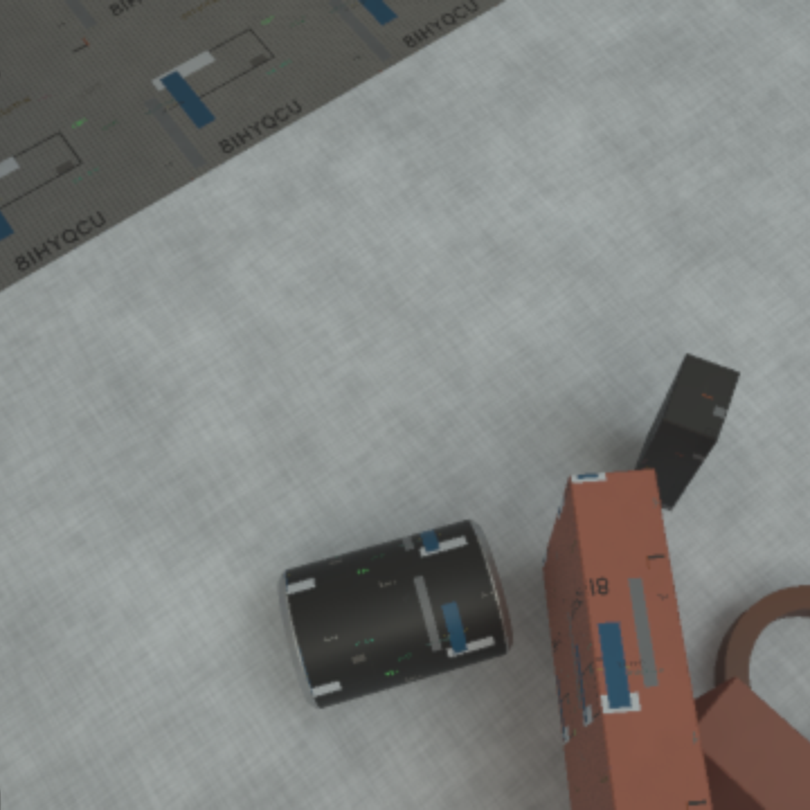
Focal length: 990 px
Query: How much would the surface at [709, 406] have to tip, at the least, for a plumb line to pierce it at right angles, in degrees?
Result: 0
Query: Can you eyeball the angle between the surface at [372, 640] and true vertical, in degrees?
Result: 62
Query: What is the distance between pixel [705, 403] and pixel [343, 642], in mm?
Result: 213
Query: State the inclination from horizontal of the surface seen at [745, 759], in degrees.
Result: 0
